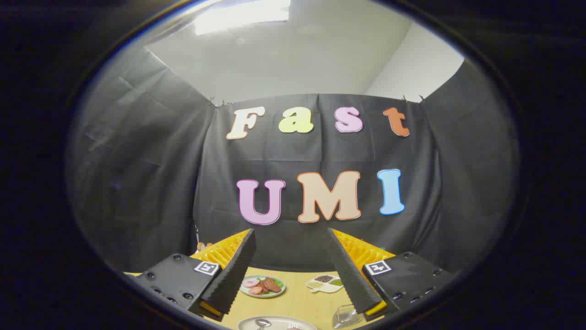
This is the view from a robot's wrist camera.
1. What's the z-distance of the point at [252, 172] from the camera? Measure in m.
0.925 m
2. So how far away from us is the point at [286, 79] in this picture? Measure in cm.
202.8 cm
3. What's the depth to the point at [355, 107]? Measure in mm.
970 mm
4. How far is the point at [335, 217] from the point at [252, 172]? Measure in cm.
59.3 cm
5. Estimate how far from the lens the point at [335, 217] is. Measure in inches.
31.1 in
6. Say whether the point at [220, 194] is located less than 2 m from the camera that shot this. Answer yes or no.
yes
